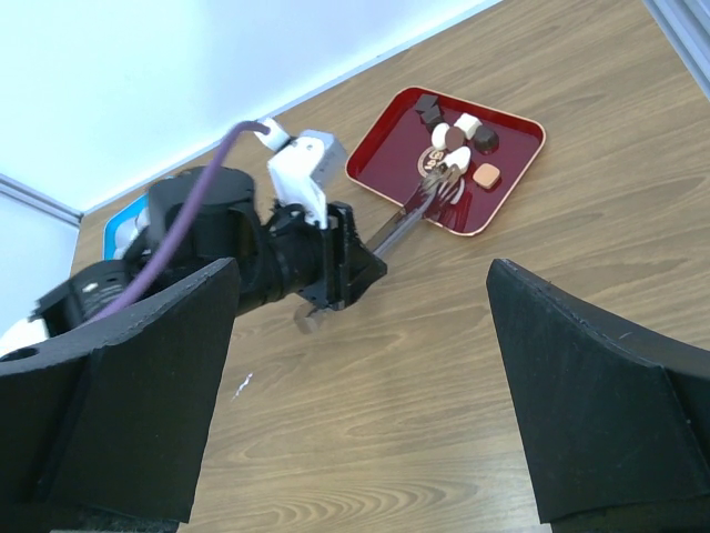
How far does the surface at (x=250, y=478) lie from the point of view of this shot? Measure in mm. 547
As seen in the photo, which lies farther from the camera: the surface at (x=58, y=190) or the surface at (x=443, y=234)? surface at (x=58, y=190)
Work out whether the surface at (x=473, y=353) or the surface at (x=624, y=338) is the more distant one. surface at (x=473, y=353)
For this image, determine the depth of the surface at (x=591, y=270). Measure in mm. 456
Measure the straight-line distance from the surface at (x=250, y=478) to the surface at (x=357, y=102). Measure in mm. 589
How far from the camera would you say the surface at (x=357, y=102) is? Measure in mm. 727
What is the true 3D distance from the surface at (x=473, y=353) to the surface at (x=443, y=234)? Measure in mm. 162
